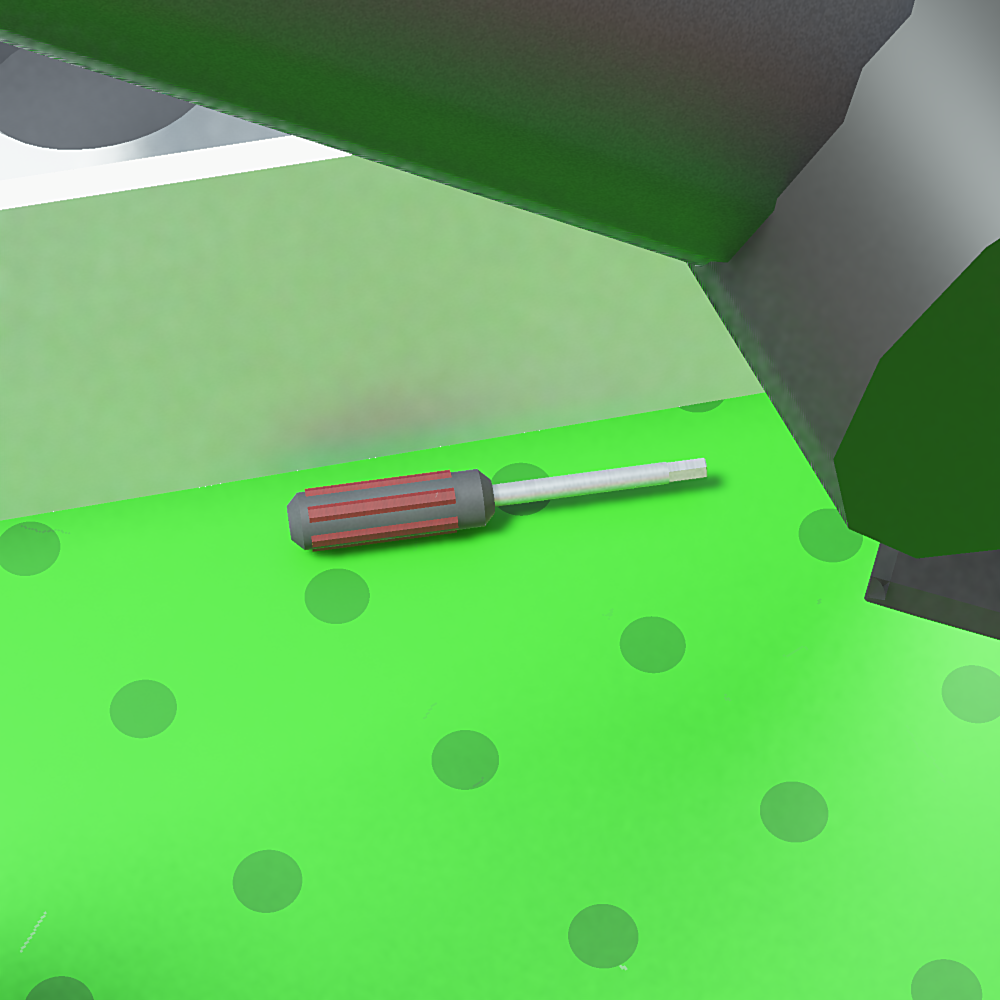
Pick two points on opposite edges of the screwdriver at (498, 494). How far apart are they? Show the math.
Physical size ~ 10.7 cm
Opposite edges: (288, 522), (706, 467)
Size in the image = sqrt((706 - 288)**2 + (522 - 467)**2) = 422 px
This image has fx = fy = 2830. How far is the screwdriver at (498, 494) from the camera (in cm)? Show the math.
Depth = focal length * physical size / size in the image = 2830 * 10.7 / 422 = 71.8 cm
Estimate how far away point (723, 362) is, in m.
0.729
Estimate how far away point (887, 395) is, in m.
0.323
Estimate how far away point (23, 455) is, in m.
0.699
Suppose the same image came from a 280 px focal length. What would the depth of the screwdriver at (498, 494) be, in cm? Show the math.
Depth = focal length * physical size / size in the image = 280 * 10.7 / 422 = 7.1 cm
